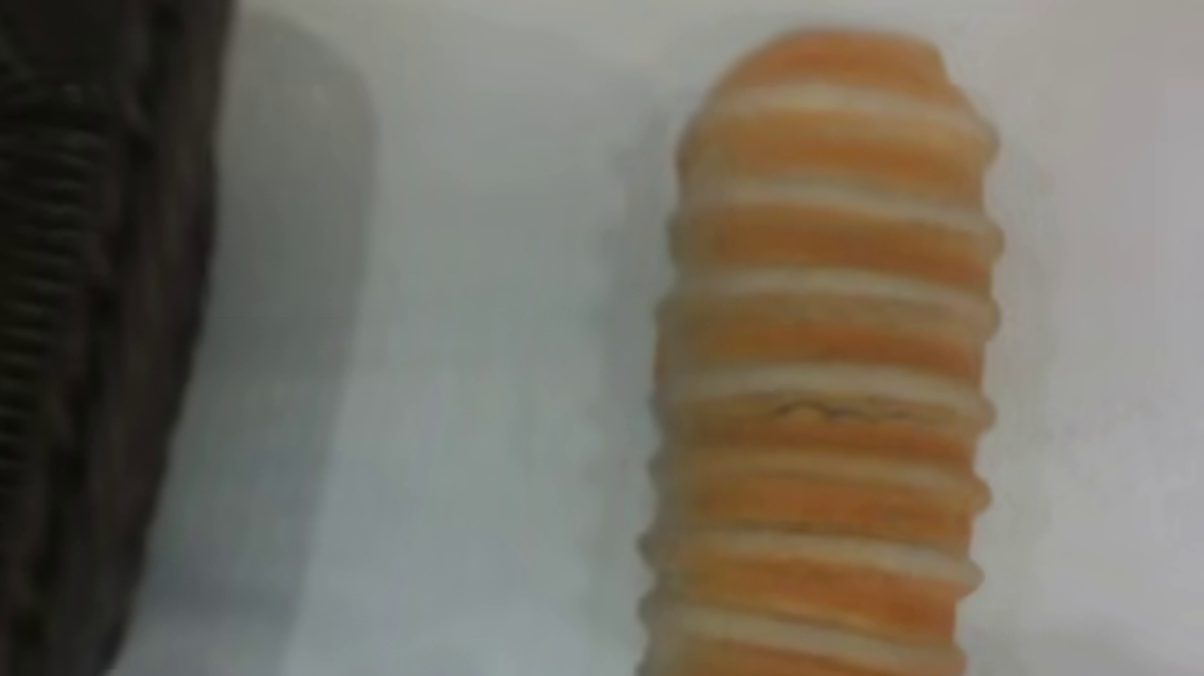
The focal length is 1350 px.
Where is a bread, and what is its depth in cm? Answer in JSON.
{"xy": [821, 400], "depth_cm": 25.0}
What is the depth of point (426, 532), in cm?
29.1
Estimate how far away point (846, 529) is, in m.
0.244
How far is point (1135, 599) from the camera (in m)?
0.276
